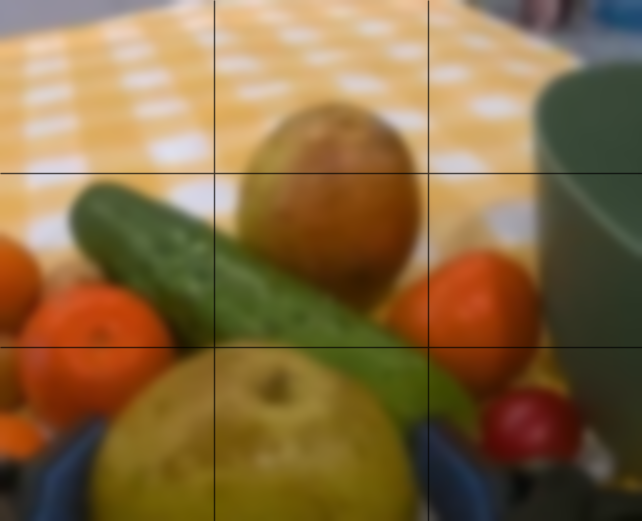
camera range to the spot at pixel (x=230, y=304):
0.192 meters.
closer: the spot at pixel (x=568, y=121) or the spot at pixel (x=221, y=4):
The spot at pixel (x=568, y=121).
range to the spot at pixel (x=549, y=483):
0.087 meters.
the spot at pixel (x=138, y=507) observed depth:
0.096 meters.
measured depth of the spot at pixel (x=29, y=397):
0.183 meters.
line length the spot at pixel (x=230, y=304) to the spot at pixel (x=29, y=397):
0.063 meters.
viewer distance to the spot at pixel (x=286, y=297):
0.191 meters.
